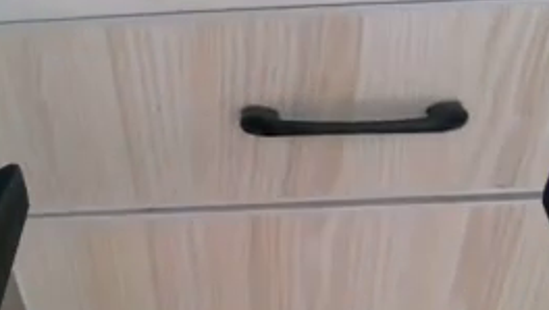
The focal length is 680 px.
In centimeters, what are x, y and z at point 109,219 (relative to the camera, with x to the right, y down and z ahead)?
(-10.5, 4.1, 42.9)

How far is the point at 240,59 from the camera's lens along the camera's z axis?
1.224 ft

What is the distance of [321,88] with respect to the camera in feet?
1.281

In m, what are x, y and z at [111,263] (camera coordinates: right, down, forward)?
(-0.109, 0.073, 0.451)

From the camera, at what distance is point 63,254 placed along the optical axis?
44.3 cm

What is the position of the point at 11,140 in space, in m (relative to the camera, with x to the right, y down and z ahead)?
(-0.150, -0.008, 0.386)

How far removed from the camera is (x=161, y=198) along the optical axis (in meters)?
0.425

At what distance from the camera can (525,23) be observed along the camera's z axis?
0.383m

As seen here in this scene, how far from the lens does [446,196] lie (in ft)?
1.487

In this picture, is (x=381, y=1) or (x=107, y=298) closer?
(x=381, y=1)

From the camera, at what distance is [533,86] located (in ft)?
1.341

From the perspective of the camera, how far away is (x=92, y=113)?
1.253ft

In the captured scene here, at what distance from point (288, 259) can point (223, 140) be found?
0.109 meters

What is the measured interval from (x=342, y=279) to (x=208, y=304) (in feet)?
0.317

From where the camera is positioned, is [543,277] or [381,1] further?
[543,277]

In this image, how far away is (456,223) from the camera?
1.534ft

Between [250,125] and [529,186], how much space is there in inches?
7.75

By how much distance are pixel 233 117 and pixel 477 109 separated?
14.4cm

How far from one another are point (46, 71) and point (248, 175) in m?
0.133

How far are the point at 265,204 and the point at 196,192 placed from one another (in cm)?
4.5
